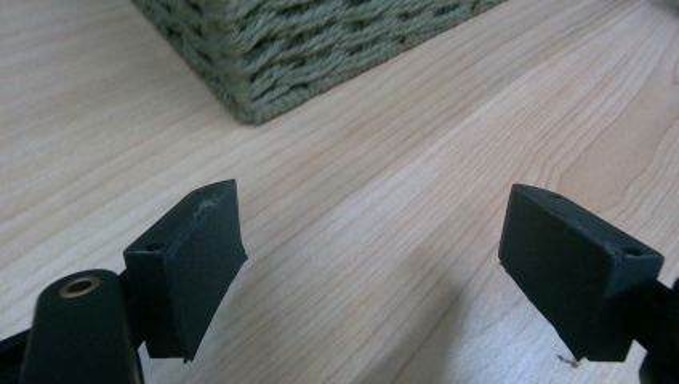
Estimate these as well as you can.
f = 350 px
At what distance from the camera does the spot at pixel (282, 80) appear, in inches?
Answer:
5.2 in
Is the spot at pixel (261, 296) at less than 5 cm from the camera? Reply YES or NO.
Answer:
NO
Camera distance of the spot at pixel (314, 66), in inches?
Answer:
5.5 in
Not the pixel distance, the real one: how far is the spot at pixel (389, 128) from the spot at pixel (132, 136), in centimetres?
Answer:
10.1 cm
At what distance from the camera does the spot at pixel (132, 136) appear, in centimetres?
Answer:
13.2 cm
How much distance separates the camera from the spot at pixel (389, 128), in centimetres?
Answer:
14.5 cm
